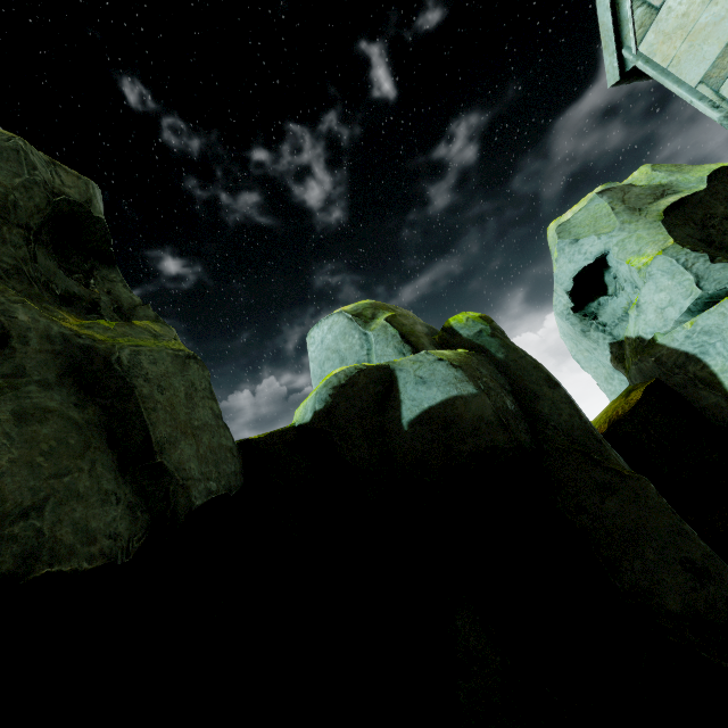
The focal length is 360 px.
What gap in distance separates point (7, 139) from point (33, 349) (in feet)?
6.20

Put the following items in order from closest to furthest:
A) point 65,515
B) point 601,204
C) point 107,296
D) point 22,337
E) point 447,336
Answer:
point 65,515, point 22,337, point 107,296, point 447,336, point 601,204

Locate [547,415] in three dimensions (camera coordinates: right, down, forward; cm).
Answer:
(227, 64, 449)

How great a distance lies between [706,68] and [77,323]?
629 centimetres

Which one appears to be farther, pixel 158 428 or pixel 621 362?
pixel 621 362

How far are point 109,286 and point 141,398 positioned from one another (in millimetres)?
2114

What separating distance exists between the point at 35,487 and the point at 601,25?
269 inches

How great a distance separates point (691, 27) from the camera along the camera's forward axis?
351 cm

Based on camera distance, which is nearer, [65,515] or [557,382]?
[65,515]

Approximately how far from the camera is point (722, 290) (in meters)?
4.49

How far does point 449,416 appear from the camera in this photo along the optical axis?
396 cm

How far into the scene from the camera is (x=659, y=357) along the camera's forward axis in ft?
16.5

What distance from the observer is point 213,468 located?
347 centimetres

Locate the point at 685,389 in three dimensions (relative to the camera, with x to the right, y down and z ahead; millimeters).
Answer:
(4300, 342, 4871)

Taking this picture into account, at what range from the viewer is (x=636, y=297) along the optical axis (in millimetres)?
5820

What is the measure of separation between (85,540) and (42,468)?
53 centimetres

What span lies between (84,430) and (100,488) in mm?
437

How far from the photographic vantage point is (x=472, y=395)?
3.95 meters

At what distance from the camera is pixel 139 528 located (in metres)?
2.63

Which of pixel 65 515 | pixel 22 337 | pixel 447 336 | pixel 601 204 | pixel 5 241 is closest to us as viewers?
pixel 65 515

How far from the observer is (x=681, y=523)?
3490 mm

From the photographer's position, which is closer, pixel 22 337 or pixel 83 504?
pixel 83 504

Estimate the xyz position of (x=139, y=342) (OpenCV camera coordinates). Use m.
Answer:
(-2.06, -0.19, 3.35)
